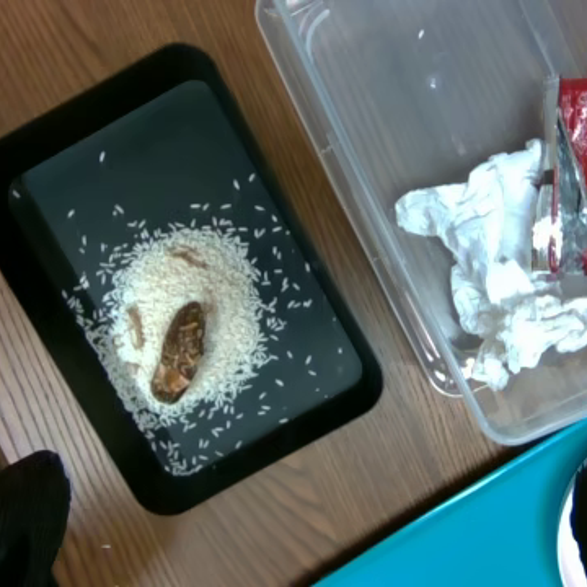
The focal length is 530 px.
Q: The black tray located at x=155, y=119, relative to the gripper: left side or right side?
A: That's left.
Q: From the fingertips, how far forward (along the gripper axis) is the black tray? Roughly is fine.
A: Something like 12 in.
